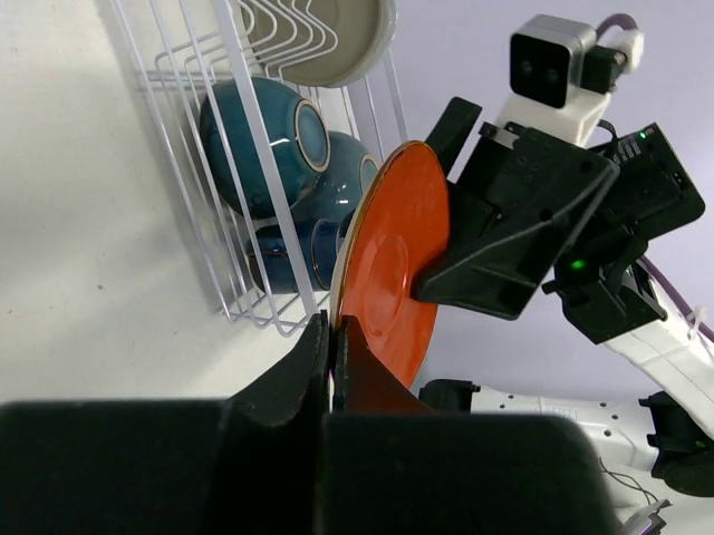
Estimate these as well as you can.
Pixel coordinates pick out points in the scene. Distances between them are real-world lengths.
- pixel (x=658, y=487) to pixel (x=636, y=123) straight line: 53 cm
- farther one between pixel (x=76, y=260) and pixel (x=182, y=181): pixel (x=182, y=181)
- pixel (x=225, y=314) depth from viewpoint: 38 cm
